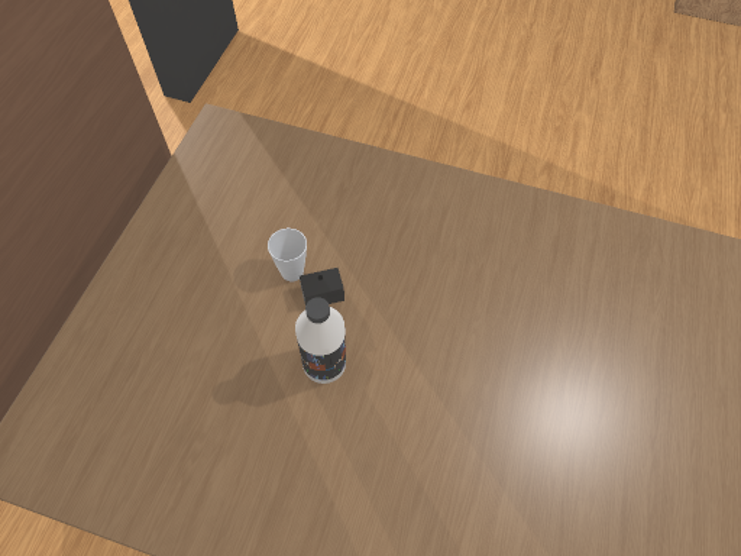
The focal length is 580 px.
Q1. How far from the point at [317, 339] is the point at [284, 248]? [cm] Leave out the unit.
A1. 23.9

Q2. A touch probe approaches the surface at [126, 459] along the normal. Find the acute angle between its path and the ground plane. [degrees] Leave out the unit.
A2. 90

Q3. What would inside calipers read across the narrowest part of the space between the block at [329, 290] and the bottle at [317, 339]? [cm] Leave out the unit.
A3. 6.2

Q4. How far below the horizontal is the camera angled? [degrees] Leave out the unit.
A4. 60

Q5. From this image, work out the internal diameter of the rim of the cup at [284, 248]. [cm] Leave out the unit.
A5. 5.7

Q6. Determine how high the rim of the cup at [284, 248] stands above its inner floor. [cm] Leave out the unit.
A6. 7.9

